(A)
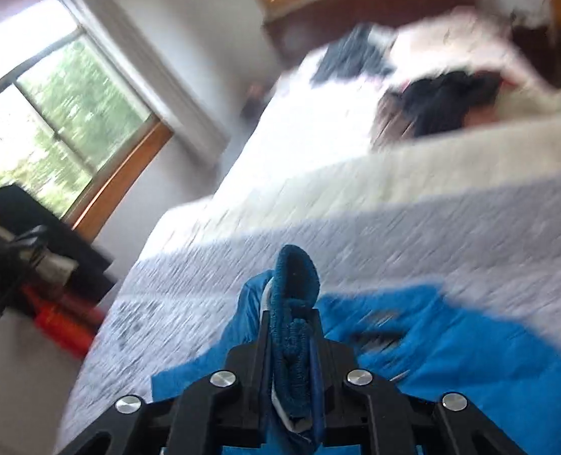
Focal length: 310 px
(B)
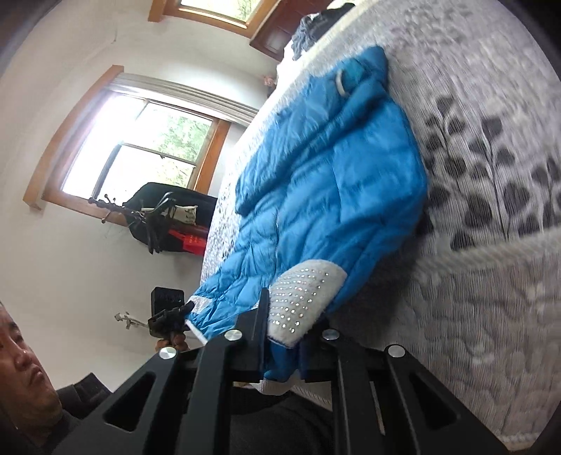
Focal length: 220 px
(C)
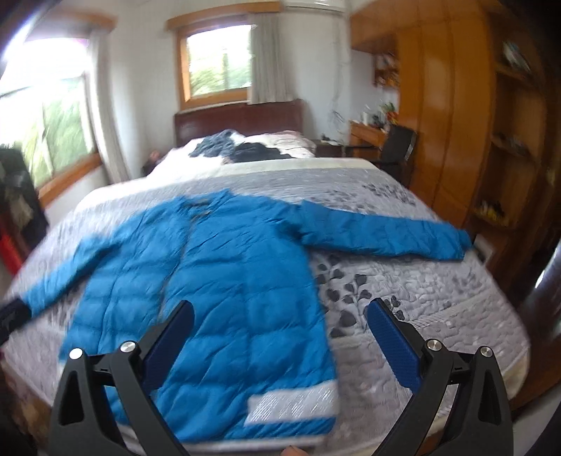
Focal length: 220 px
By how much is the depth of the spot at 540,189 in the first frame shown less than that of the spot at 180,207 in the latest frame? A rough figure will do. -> 175 mm
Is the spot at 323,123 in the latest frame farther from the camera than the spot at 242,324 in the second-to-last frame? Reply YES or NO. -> YES
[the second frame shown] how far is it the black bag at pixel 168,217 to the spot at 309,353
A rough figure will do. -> ~1680 mm
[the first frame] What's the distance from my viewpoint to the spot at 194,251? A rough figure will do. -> ~787 mm
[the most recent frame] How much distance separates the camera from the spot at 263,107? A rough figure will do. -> ~2607 mm
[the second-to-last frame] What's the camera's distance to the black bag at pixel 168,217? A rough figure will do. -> ~1493 mm
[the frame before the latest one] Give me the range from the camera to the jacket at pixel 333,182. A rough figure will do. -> ~260 mm
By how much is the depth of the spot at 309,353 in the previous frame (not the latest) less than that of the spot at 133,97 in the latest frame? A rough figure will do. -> 1978 mm
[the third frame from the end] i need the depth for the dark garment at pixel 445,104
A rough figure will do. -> ~636 mm
